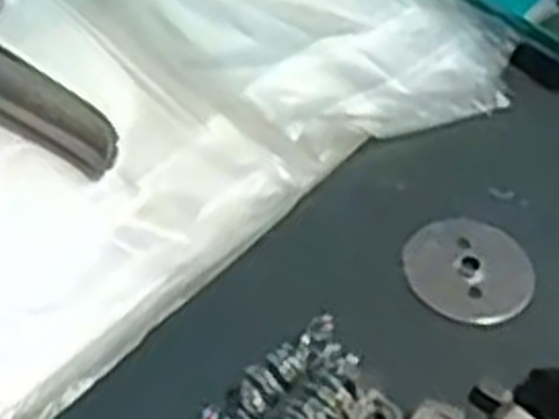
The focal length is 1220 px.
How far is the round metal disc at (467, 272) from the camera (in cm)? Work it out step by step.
Edge pixels: (402, 270), (535, 271)
Actual size ≈ 5.0 cm
Size in pixels = √((535 − 402)² + (271 − 270)²) = 133 px
Distance = focal length × actual size / size in pixels = 1220 × 5.0 / 133 = 45.9 cm
